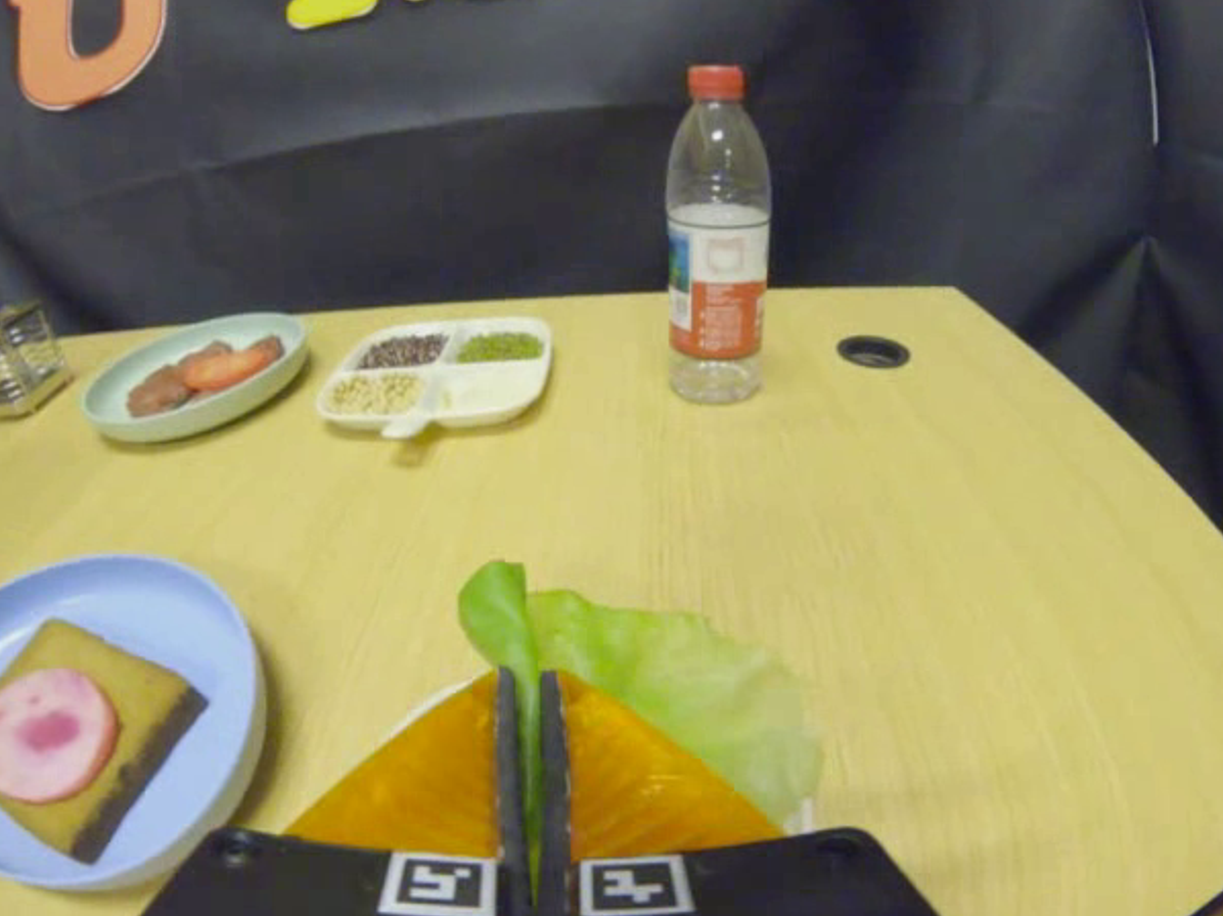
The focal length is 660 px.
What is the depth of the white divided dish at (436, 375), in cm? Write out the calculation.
True span: about 17.9 cm
Edge pixels: (318, 394), (553, 360)
Apparent span = sqrt((553 - 318)^2 + (394 - 360)^2) = 237 px
Distance = focal length * true span / apparent span = 660 * 17.9 / 237 = 49.8 cm
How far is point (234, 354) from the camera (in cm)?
52.8
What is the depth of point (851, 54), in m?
0.58
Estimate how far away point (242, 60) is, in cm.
64.0
